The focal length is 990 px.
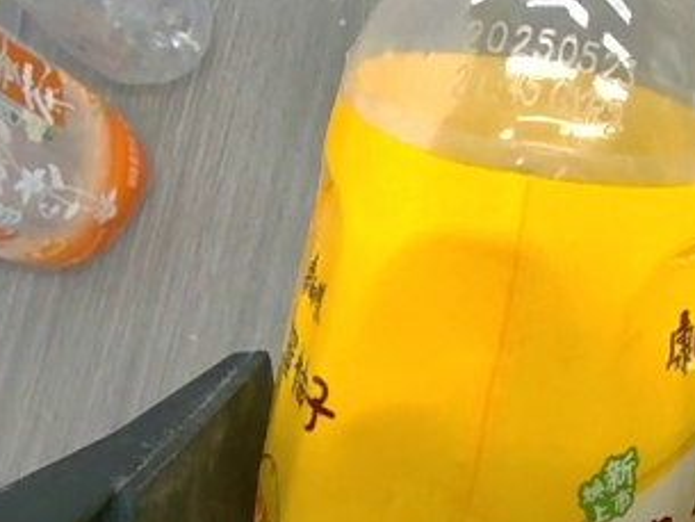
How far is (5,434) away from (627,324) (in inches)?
13.46

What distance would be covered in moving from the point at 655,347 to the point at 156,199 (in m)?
0.322

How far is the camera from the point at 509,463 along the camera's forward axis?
104 mm

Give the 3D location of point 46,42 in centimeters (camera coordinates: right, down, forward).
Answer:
(-12.2, -9.1, 42.9)

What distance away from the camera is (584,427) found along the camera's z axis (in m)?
0.103

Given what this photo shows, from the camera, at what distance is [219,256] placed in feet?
1.279

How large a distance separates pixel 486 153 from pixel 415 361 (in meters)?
0.023

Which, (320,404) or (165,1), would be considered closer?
(320,404)

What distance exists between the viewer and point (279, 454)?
11.7 cm

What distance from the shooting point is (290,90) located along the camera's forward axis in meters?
0.399

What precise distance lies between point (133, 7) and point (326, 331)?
283 mm

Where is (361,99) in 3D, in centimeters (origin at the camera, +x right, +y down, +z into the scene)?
(0.2, -1.7, 10.4)

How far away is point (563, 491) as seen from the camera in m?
0.106

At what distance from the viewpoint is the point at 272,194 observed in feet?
1.280

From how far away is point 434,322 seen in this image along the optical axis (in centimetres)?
10.1

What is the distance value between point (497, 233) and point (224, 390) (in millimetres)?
49

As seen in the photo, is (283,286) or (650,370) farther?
(283,286)

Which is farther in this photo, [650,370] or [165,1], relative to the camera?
[165,1]

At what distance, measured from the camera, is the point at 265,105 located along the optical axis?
400 mm

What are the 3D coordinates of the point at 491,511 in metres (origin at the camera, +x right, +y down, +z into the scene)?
(0.016, 0.027, 0.106)
